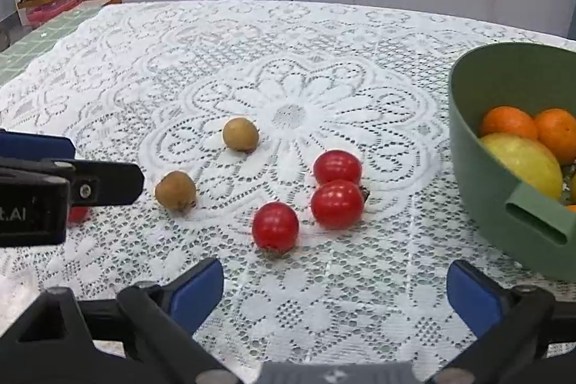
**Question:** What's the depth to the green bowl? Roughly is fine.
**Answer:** 20 centimetres

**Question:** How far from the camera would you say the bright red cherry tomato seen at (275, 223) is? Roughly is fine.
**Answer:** 23 centimetres

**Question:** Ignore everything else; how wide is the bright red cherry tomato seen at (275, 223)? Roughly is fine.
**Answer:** 3 centimetres

